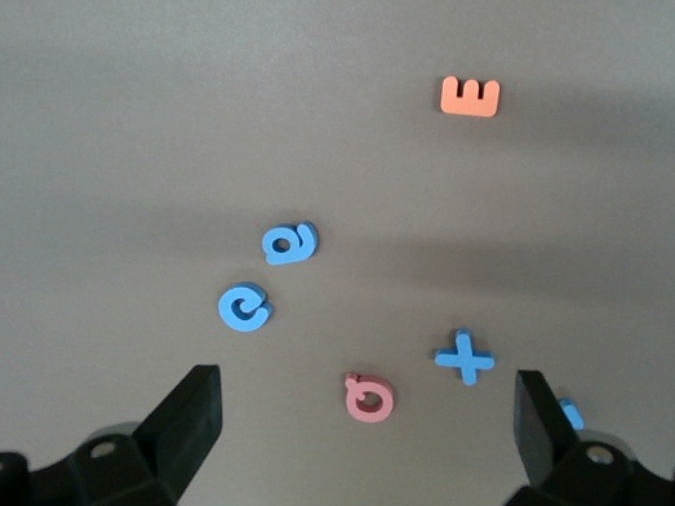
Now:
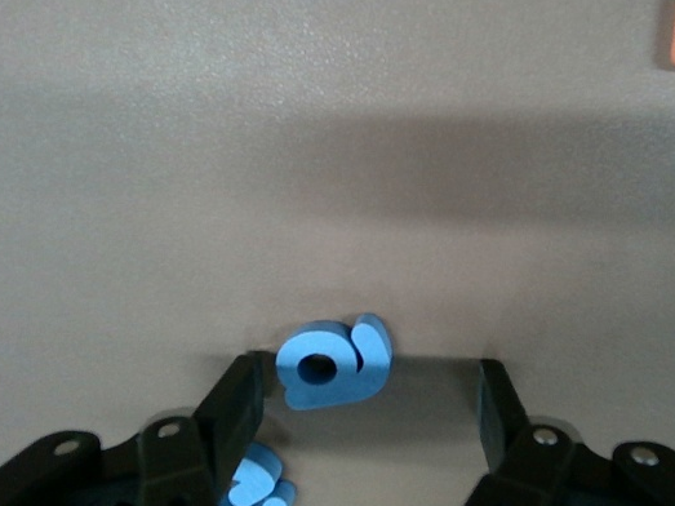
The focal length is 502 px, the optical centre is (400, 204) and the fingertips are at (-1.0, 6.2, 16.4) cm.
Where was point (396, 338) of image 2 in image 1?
[319, 233]
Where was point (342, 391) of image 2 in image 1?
[293, 256]
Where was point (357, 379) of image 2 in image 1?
[300, 250]
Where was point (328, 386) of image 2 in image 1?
[286, 253]
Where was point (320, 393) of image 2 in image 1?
[283, 256]
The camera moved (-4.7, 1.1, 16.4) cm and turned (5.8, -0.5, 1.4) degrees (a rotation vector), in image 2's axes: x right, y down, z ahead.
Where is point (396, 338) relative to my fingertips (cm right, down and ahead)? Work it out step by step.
Match in image 1: (319, 233)
Lens distortion: small
With the camera's turn undone = (319, 233) rotated by (-5.8, 0.5, -1.4) degrees = (324, 286)
Disparity in x = 324 − 396 = -72 px
Pixels from centre = 324 − 400 = -76 px
Depth = (focal length × move right − pixels from centre × move ahead) / disparity = (502 × (-4.7) − (-76) × 16.4) / (-72) = (-2359.4 − (-1246.4)) / (-72) = -1113 / (-72) = 15.5 cm
Right of the camera = (x − centre x) × depth / focal length = (396 − 400) × 15.5 / 502 = -0.1 cm
Down from the camera = (y − centre y) × depth / focal length = (338 − 204) × 15.5 / 502 = 4.1 cm
From the fingertips = (right, down, depth) − fingertips = (-0.1, 4.1, 15.5) − (-1.0, 6.2, 16.4) = (0.9, -2.1, -0.9) cm
Would closing now pinch that exact spot? no
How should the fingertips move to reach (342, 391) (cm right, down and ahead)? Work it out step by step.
Match in image 1: (293, 256)
Lens distortion: small
With the camera's turn undone = (293, 256) rotated by (-5.8, 0.5, -1.4) degrees = (298, 311)
Disparity in y = 311 − 391 = -80 px
Pixels from centre = 311 − 204 = 107 px
Depth = (focal length × move down − pixels from centre × move ahead) / disparity = (502 × 1.1 − 107 × 16.4) / (-80) = (552.2 − 1754.8) / (-80) = -1202.6 / (-80) = 15.0 cm
Right of the camera = (x − centre x) × depth / focal length = (342 − 400) × 15.0 / 502 = -1.7 cm
Down from the camera = (y − centre y) × depth / focal length = (391 − 204) × 15.0 / 502 = 5.6 cm
From the fingertips = (right, down, depth) − fingertips = (-1.7, 5.6, 15.0) − (-1.0, 6.2, 16.4) = (-0.7, -0.6, -1.4) cm
Would closing now pinch that exact spot? yes
